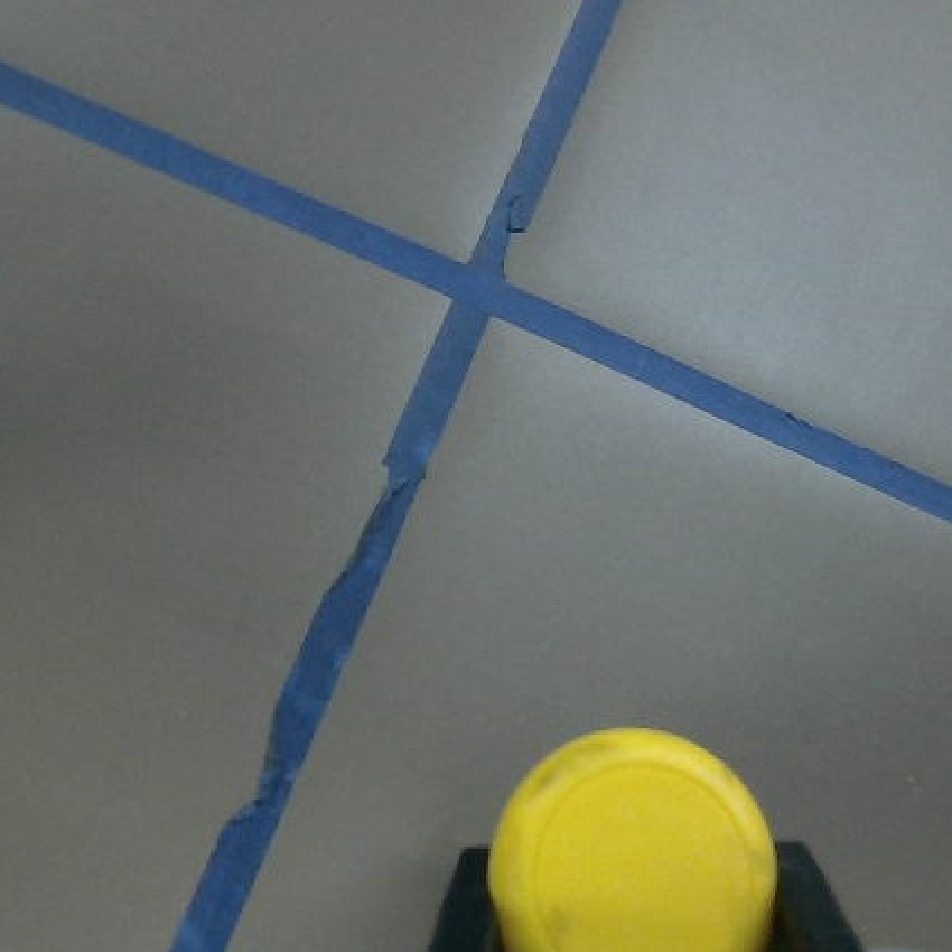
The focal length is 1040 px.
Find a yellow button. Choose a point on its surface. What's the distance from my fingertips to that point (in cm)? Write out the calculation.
Where the fingertips would meet: pixel (628, 911), depth ≈ 16.0 cm
Yellow button: pixel (632, 852), depth ≈ 14.3 cm
Ahead = object depth − fingertip depth = 14.3 − 16.0 = -1.7 cm
Right of the fingertips ≈ -0.1 cm
Down from the fingertips ≈ -1.5 cm
Distance = √(ahead² + right² + down²) = √((-1.7)² + (-0.1)² + (-1.5)²) = 2.3 cm
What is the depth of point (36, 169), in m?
0.234
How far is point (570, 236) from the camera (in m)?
0.268
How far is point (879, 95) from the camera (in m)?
0.308
